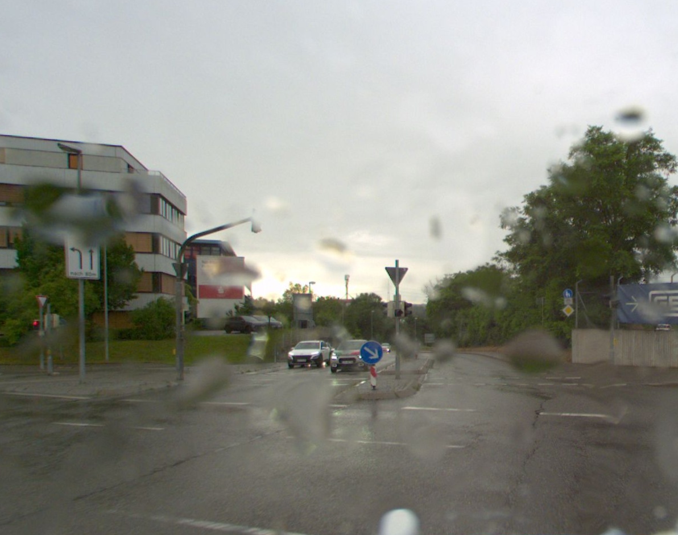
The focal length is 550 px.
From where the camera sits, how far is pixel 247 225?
23100 millimetres

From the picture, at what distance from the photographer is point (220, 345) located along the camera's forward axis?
45.7m

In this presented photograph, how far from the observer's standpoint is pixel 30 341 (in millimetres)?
40818

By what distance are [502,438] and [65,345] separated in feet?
129

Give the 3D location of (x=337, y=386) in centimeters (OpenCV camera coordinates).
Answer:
(4, 369, 1792)

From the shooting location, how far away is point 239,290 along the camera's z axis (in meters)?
85.2

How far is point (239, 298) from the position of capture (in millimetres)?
85100

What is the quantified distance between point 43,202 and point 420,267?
36.7 metres

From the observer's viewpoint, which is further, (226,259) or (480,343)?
(226,259)

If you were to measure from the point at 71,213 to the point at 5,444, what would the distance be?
36337mm

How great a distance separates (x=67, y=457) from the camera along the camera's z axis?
8.73m

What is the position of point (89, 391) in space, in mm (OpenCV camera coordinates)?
(-7027, 3753, 19147)

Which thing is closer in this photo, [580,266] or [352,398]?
[352,398]

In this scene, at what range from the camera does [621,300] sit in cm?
1964

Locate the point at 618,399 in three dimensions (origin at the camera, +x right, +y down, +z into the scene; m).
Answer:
(5.92, 2.76, 10.60)

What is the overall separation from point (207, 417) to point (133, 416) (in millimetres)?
2003

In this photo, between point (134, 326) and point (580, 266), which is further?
point (134, 326)

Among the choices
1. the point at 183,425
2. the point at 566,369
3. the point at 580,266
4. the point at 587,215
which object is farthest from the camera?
the point at 587,215

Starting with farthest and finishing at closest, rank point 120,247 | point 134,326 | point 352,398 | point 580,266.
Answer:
1. point 134,326
2. point 120,247
3. point 580,266
4. point 352,398

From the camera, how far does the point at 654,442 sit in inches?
249

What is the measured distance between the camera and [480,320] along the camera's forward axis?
63.2 meters

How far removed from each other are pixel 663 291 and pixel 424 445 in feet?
49.1

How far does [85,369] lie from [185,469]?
33.2 metres
